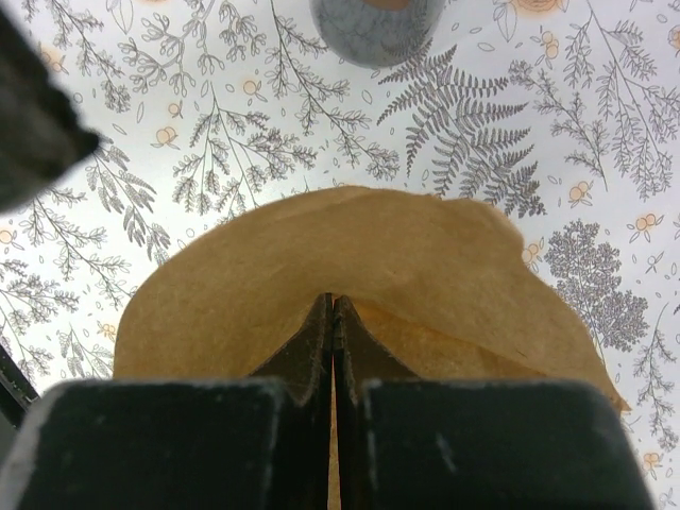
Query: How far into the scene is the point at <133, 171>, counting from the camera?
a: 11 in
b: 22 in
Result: a
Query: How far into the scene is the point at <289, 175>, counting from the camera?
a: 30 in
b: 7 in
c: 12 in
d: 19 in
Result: c
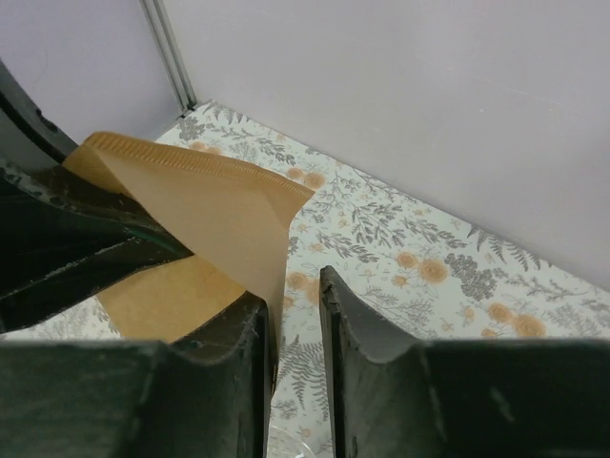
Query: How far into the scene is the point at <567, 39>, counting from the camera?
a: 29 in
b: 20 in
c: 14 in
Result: c
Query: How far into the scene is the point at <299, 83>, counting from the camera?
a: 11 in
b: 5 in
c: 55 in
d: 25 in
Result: d
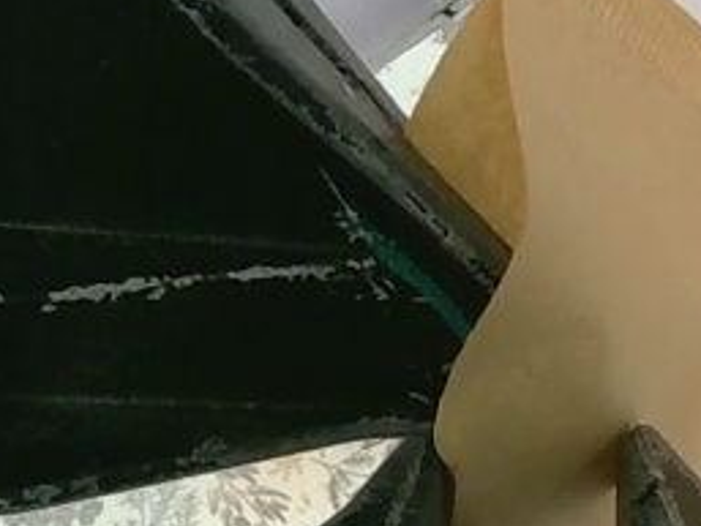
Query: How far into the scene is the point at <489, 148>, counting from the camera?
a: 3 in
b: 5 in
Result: b
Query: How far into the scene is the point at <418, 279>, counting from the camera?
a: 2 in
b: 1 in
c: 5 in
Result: c
